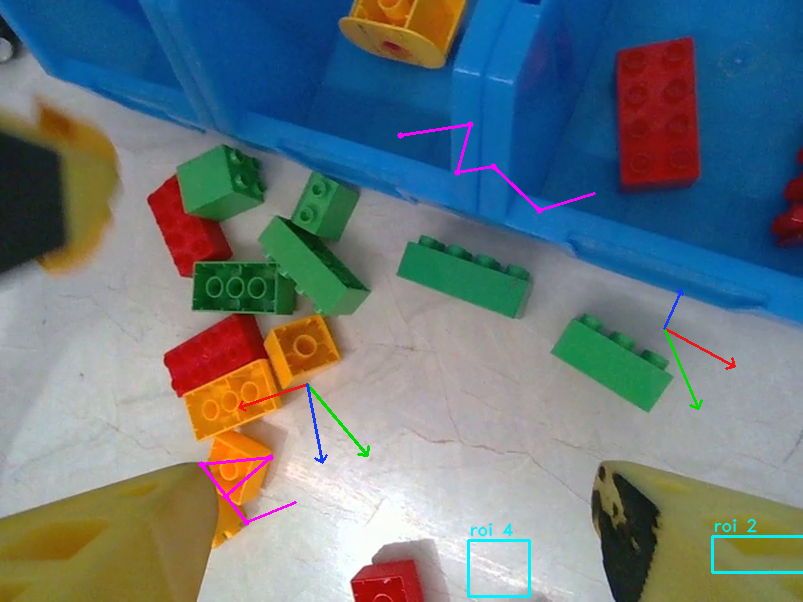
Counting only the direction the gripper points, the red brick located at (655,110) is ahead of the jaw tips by 171 millimeters.
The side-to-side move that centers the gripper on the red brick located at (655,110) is 116 millimeters to the right.
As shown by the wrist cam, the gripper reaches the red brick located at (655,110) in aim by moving up.
